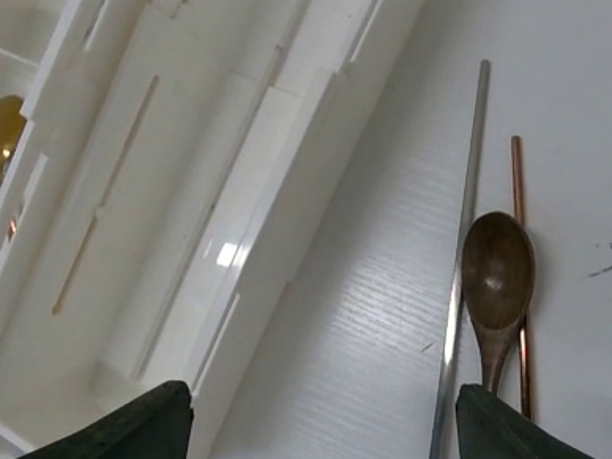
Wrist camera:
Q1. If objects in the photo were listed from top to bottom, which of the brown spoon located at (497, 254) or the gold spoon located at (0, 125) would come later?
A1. The brown spoon.

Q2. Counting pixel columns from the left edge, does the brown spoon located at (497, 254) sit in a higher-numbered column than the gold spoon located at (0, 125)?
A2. Yes.

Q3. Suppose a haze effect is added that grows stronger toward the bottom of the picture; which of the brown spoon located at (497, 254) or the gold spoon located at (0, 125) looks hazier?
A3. The brown spoon.

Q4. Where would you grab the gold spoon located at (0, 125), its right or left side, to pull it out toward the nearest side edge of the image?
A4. Left.

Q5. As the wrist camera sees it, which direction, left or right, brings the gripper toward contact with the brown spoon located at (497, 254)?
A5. Right.

